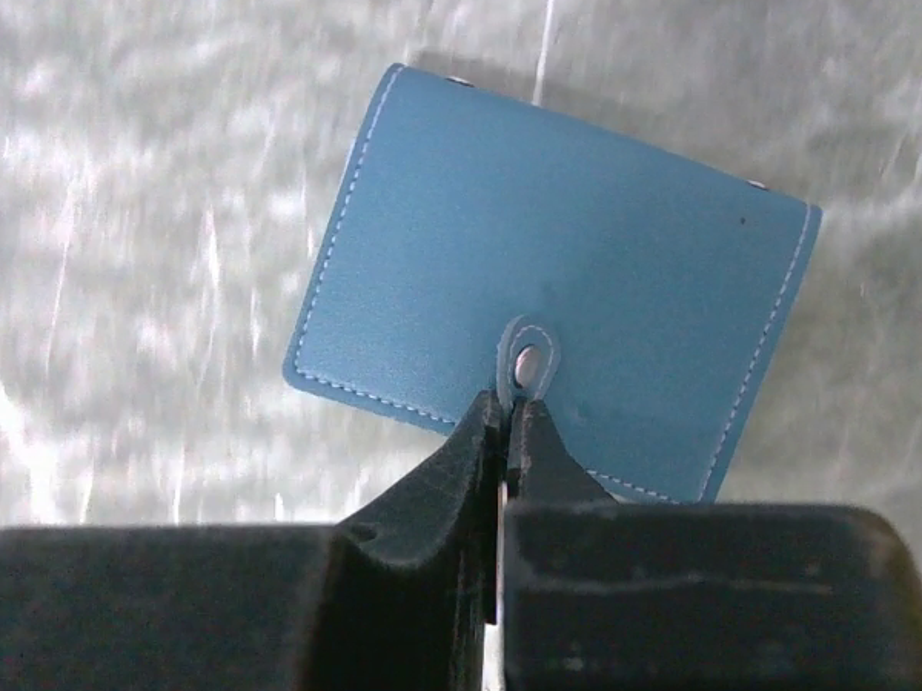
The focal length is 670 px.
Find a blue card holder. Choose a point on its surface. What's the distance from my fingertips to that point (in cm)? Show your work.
Where the fingertips would meet: at (514, 414), depth ≈ 14.9 cm
Blue card holder: at (526, 232), depth ≈ 15.6 cm
Ahead = object depth − fingertip depth = 15.6 − 14.9 = 0.7 cm
Right of the fingertips ≈ 0.2 cm
Down from the fingertips ≈ -4.1 cm
Distance = √(ahead² + right² + down²) = √(0.7² + 0.2² + (-4.1)²) = 4.2 cm
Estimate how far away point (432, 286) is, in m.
0.16
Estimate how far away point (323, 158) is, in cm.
16.4
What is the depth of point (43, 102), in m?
0.16
